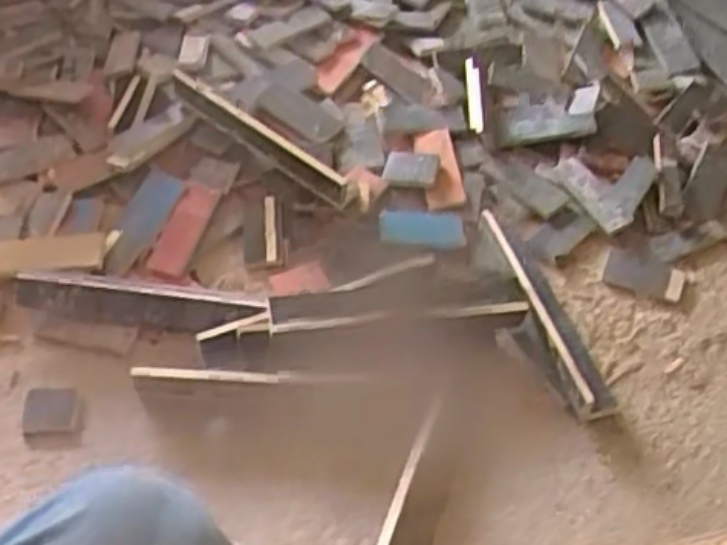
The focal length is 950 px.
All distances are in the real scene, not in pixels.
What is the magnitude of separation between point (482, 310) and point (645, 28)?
723 mm

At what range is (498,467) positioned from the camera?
1.273 meters

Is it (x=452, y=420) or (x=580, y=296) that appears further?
(x=580, y=296)

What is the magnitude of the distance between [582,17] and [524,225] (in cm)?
53.9

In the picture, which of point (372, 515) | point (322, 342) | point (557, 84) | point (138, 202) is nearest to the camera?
point (372, 515)

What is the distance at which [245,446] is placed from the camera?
1.293 metres

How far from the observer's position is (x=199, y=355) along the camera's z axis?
52.41 inches

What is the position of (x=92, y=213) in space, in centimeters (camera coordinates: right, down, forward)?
(-44.8, -9.7, 156.8)

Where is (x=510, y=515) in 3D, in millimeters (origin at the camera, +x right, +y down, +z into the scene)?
(195, 322, 1261)

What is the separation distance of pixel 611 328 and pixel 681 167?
33.1 cm

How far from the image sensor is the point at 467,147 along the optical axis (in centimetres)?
159.1

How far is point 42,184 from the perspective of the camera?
62.74 inches

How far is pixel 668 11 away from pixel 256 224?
874mm

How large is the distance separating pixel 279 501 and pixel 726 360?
66.2cm

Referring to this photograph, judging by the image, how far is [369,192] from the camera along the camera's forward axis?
1.522m

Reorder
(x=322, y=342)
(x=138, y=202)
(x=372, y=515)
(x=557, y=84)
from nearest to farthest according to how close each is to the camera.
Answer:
(x=372, y=515) → (x=322, y=342) → (x=138, y=202) → (x=557, y=84)

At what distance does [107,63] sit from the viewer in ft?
5.628

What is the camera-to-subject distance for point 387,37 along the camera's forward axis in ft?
5.634

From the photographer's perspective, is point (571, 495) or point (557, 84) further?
point (557, 84)

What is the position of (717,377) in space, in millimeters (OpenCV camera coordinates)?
(498, 148, 1342)

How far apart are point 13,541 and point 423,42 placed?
4.563 ft

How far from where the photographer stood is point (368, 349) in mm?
1332
